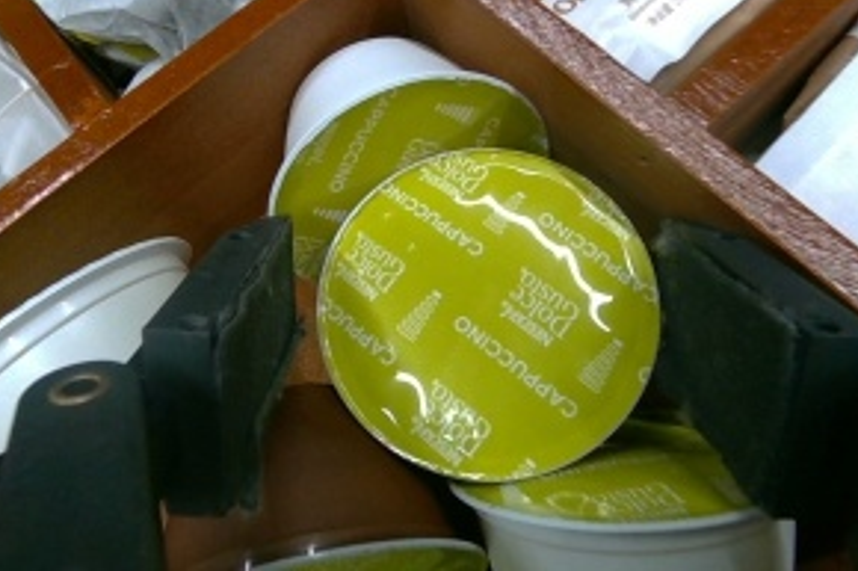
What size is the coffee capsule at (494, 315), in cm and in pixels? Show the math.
Real size ~ 4.5 cm
Edges: (318, 315), (658, 315)
Apparent size = 658 - 318 = 340 px
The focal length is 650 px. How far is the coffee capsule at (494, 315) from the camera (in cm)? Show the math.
Distance = focal length * real size / apparent size = 650 * 4.5 / 340 = 8.6 cm
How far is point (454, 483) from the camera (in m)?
0.093
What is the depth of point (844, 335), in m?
0.062
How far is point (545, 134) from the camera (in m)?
0.114
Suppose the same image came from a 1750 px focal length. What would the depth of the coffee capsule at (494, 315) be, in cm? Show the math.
Distance = focal length * real size / apparent size = 1750 * 4.5 / 340 = 23.2 cm
